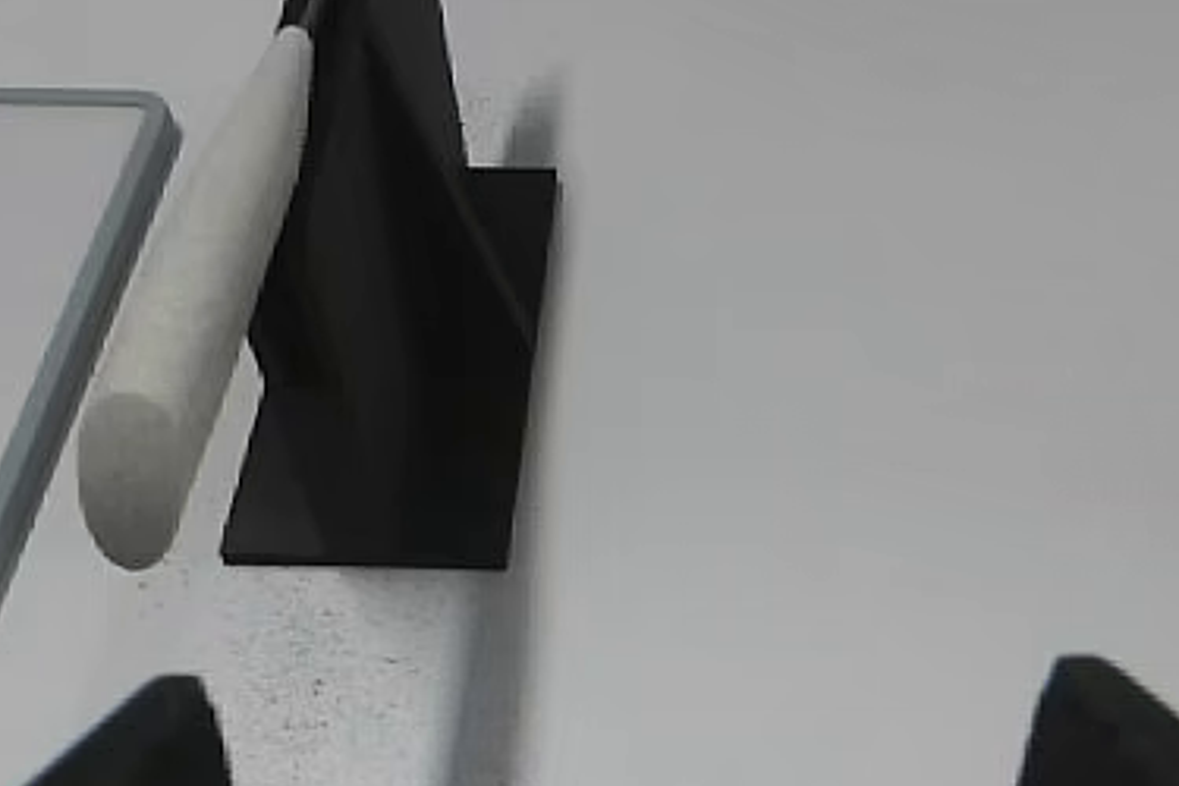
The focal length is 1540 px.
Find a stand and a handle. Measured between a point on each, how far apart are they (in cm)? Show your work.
Stand: at (391, 309), depth ≈ 39.6 cm
Handle: at (202, 297), depth ≈ 27.6 cm
Difference in the image plane ≈ 1.7 cm
Depth difference = 39.6 - 27.6 = 12.0 cm
Distance = sqrt(difference in the image plane^2 + depth difference^2) = sqrt(1.7^2 + 12.0^2) = 12.1 cm
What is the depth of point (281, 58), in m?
0.330
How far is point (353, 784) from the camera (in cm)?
37.6
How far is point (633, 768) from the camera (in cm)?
37.5
